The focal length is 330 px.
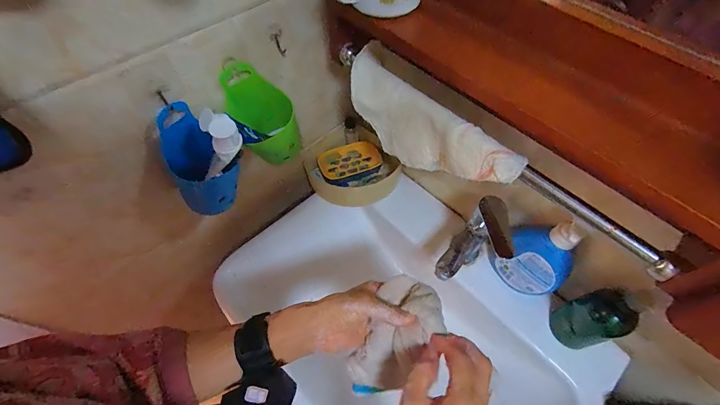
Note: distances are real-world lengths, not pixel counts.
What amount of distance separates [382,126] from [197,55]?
0.848 feet

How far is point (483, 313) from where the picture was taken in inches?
24.87

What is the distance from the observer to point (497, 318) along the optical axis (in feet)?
2.033

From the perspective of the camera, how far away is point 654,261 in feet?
1.057

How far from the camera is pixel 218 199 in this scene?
0.494m

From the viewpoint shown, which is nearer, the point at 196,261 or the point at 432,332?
the point at 432,332

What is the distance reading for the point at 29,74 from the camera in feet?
0.999

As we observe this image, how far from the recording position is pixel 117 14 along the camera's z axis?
323 millimetres

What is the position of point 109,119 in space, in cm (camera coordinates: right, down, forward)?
(-28.4, -9.4, 38.0)

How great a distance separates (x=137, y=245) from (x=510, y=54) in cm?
59.6

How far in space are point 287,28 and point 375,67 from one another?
0.137 m

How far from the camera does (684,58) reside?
11.44 inches

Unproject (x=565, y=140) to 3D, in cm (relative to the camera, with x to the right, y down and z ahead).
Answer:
(23.6, -7.1, 38.4)

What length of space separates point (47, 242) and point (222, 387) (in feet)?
0.988

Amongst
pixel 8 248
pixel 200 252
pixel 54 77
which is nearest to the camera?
pixel 54 77

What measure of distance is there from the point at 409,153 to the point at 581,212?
0.766ft

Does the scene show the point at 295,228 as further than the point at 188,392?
Yes

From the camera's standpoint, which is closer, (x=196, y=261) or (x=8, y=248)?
(x=8, y=248)

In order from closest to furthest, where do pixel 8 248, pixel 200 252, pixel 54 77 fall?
pixel 54 77, pixel 8 248, pixel 200 252

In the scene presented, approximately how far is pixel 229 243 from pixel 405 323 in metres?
0.459

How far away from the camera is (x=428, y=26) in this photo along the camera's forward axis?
0.391m

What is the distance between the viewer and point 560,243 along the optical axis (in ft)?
1.565

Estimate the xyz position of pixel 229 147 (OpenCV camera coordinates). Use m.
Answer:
(-0.154, -0.065, 0.393)
